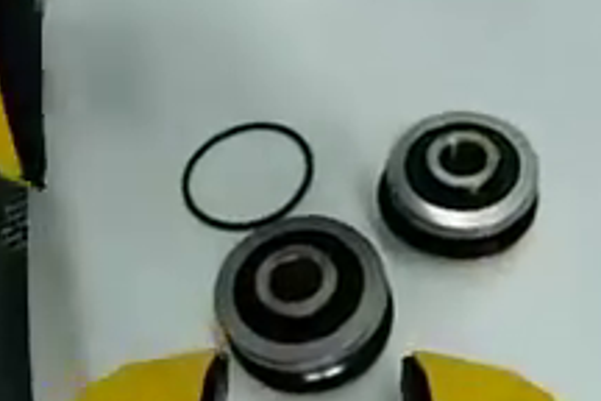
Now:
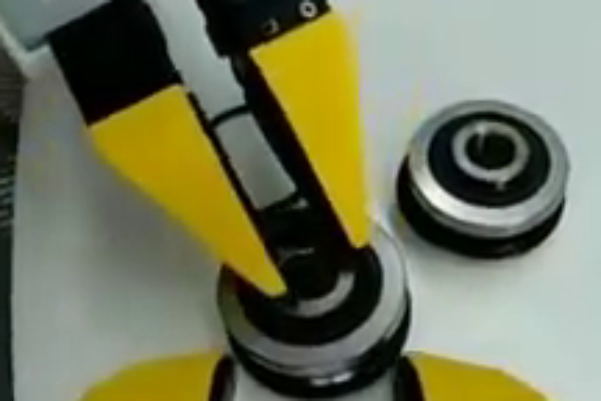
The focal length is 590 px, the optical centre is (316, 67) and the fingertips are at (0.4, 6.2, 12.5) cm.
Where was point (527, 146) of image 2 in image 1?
[497, 152]
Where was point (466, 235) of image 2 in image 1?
[443, 237]
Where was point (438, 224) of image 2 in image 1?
[416, 228]
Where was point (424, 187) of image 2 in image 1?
[402, 196]
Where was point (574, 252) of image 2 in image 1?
[549, 247]
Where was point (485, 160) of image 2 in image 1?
[458, 167]
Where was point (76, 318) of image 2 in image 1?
[86, 326]
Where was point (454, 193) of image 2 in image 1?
[430, 200]
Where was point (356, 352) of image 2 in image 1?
[343, 347]
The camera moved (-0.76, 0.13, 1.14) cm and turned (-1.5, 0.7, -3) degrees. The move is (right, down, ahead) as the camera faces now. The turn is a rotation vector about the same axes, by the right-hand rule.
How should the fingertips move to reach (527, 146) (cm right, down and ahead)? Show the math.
Same point in image 1: (497, 152)
Lens distortion: small
Corrected for the turn = (497, 152) rotated by (1.5, -0.7, 3) degrees = (484, 145)
Shift in x = 484 - 527 = -43 px
Pixels from centre = 484 - 316 = 168 px
Depth = (focal length * move right - pixels from centre * move ahead) / shift = (590 * (-0.76) - 168 * 1.14) / (-43) = (-448.4 - 191.52) / (-43) = -639.92 / (-43) = 14.9 cm
Right of the camera: about 5.6 cm
Down from the camera: about 2.1 cm
From the fingertips = (right, down, depth) - fingertips = (5.6, 2.1, 14.9) - (0.4, 6.2, 12.5) = (5.2, -4.1, 2.4) cm
Is that point where the fingertips would close? no
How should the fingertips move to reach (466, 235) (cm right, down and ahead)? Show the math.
Same point in image 1: (443, 237)
Lens distortion: small
Corrected for the turn = (443, 237) rotated by (1.5, -0.7, 3) degrees = (426, 226)
Shift in x = 426 - 466 = -40 px
Pixels from centre = 426 - 316 = 110 px
Depth = (focal length * move right - pixels from centre * move ahead) / shift = (590 * (-0.76) - 110 * 1.14) / (-40) = (-448.4 - 125.4) / (-40) = -573.8 / (-40) = 14.3 cm
Right of the camera: about 3.8 cm
Down from the camera: about 4.3 cm
From the fingertips = (right, down, depth) - fingertips = (3.8, 4.3, 14.3) - (0.4, 6.2, 12.5) = (3.4, -1.9, 1.8) cm
Is that point where the fingertips would close? no
